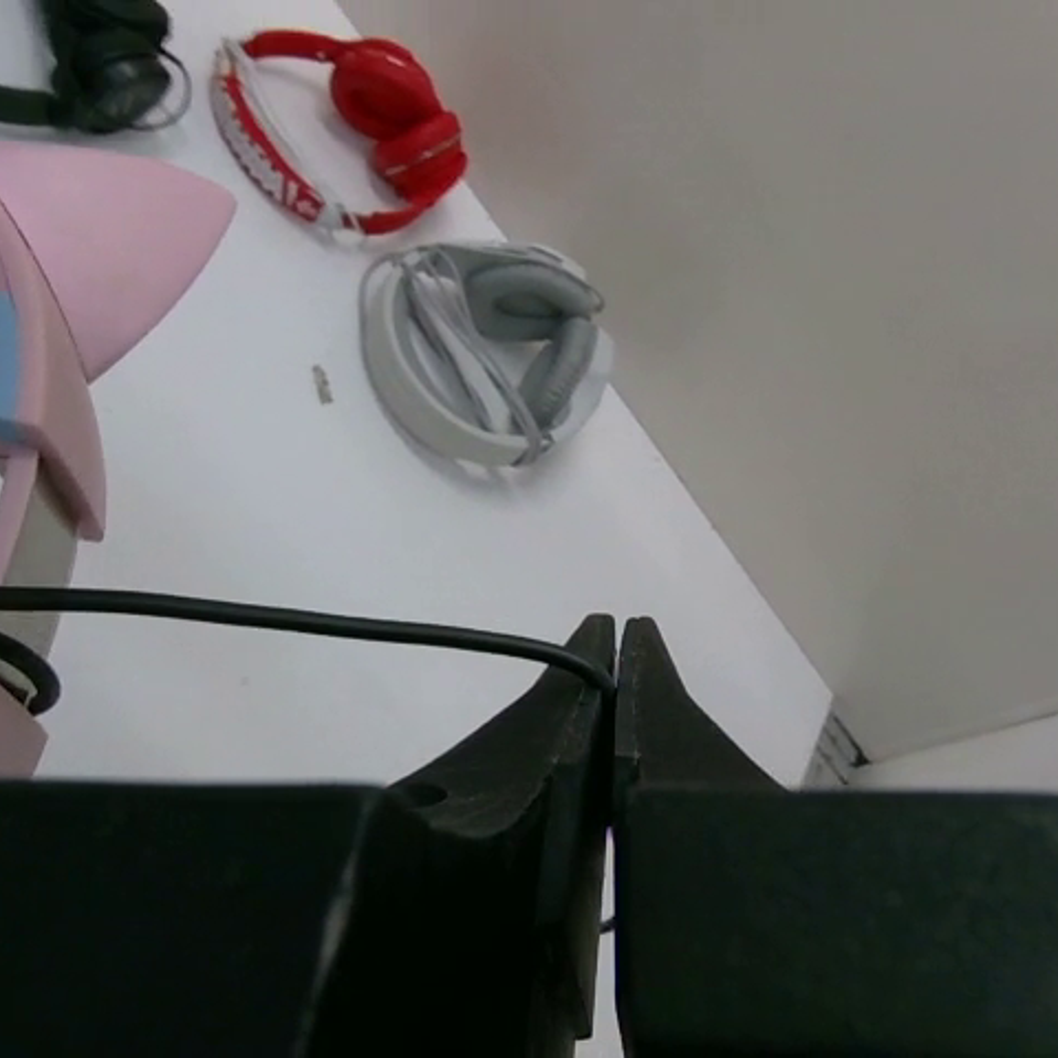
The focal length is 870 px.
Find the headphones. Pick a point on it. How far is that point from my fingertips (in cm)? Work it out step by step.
Where the fingertips would meet: pixel (617, 634), depth ≈ 14.9 cm
Headphones: pixel (380, 87), depth ≈ 70.4 cm
Forward = object depth - fingertip depth = 70.4 - 14.9 = 55.5 cm
Right of the fingertips ≈ -21.7 cm
Down from the fingertips ≈ -37.7 cm
Total distance = √(forward² + right² + down²) = √(55.5² + (-21.7)² + (-37.7)²) = 70.5 cm
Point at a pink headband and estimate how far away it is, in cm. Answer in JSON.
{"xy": [38, 230], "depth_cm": 13.0}
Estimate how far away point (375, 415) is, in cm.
65.1
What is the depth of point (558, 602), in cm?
71.2
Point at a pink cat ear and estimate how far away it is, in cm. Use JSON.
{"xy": [120, 230], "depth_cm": 14.3}
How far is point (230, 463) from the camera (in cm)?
54.9
